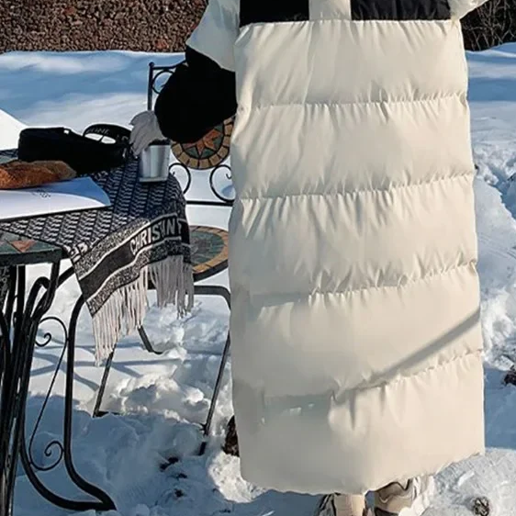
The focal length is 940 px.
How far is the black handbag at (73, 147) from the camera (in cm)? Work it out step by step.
Edges: (17, 154), (130, 147)
Real size ≈ 23.9 cm
Apparent size = sqrt((130 - 17)^2 + (154 - 147)^2) = 113 px
Depth = focal length * real size / apparent size = 940 * 23.9 / 113 = 198.8 cm
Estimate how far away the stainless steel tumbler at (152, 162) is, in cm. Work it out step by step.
Edges: (154, 143), (154, 183)
Real size ≈ 8.1 cm
Apparent size = 183 - 143 = 40 px
Depth = focal length * real size / apparent size = 940 * 8.1 / 40 = 190.3 cm
